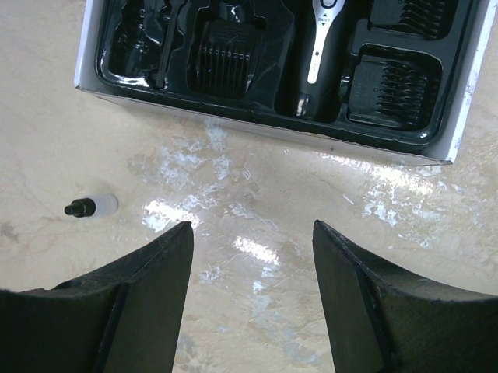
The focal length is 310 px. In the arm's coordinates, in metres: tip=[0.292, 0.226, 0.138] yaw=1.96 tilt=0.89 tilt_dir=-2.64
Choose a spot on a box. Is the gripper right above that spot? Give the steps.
Box: pixel (441, 151)
Going straight down, the gripper lands at: (273, 212)
Error right in the picture ≈ 0.115 m
Error up in the picture ≈ 0.044 m
Picture right, in the arm's axes = (cos(yaw), sin(yaw)) = (cos(1.96), sin(1.96)) = (-0.379, 0.925)
Picture up, in the arm's axes = (-sin(yaw), cos(yaw)) = (-0.925, -0.379)
Move = error right × picture right + error up × picture up = 0.115 × (-0.379, 0.925) + 0.044 × (-0.925, -0.379) = (-0.084, 0.090) m
Goal = tip + move = (0.292, 0.226) + (-0.084, 0.090) = (0.208, 0.316) m
Distance to move = √((-0.084)² + 0.090²) = 0.123 m
Lined up (within 0.02 m)? 0.123 ≥ 0.02, so no
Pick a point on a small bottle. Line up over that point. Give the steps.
Small bottle: pixel (99, 205)
Going straight down, the gripper lands at: (273, 212)
Error right in the picture ≈ -0.151 m
Error up in the picture ≈ 0.007 m
Picture right, in the arm's axes = (cos(yaw), sin(yaw)) = (cos(1.96), sin(1.96)) = (-0.379, 0.925)
Picture up, in the arm's axes = (-sin(yaw), cos(yaw)) = (-0.925, -0.379)
Move = error right × picture right + error up × picture up = -0.151 × (-0.379, 0.925) + 0.007 × (-0.925, -0.379) = (0.051, -0.142) m
Goal = tip + move = (0.292, 0.226) + (0.051, -0.142) = (0.343, 0.084) m
Distance to move = √(0.051² + (-0.142)²) = 0.151 m
Lined up to begin with (within 0.02 m)? 0.151 ≥ 0.02, so no
